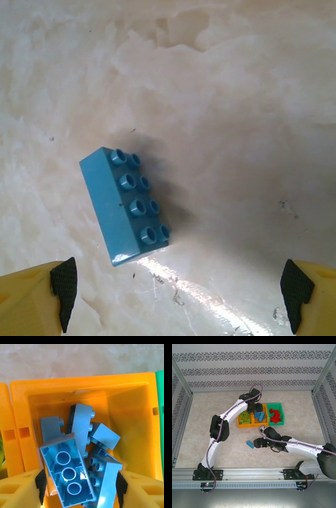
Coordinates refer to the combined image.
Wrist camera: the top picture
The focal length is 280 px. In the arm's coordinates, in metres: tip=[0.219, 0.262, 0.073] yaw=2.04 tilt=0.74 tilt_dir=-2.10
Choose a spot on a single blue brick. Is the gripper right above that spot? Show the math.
Single blue brick: at (126, 206)
Where the gripper would land: (229, 251)
Gap right in the picture ≈ -0.047 m
Gap up in the picture ≈ 0.024 m
Picture right, in the arm's axes = (cos(yaw), sin(yaw)) = (cos(2.04), sin(2.04)) = (-0.452, 0.892)
Picture up, in the arm's axes = (-sin(yaw), cos(yaw)) = (-0.892, -0.452)
Move = gap right × picture right + gap up × picture up = -0.047 × (-0.452, 0.892) + 0.024 × (-0.892, -0.452) = (0.000, -0.053) m
Target = tip + move = (0.219, 0.262) + (0.000, -0.053) = (0.219, 0.209) m
Distance to move = √(0.000² + (-0.053)²) = 0.053 m
Lined up (within 0.02 m)? 0.053 ≥ 0.02, so no
